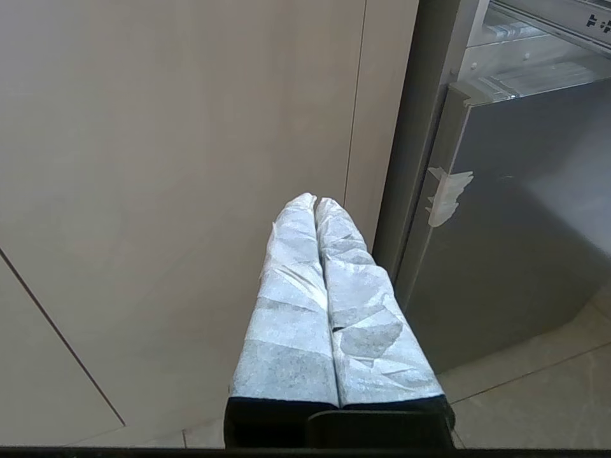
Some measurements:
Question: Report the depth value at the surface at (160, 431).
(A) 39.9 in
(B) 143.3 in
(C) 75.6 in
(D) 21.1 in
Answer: A

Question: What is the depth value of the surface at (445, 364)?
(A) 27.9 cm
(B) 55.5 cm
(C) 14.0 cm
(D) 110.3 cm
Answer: D

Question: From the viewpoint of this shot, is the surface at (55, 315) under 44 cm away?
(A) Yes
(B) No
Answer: B

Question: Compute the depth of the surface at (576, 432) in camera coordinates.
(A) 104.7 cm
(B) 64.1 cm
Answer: A

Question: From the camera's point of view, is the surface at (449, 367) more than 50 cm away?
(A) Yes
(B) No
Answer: A

